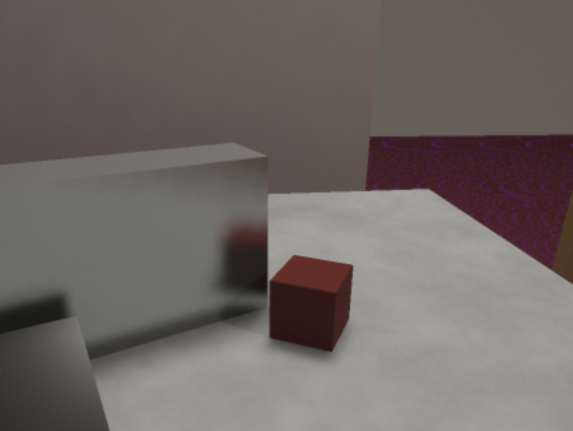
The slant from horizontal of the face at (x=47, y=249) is 90°.
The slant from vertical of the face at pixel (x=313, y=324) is 0°.
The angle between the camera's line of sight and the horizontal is 19°.
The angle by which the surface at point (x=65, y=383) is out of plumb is 63°.
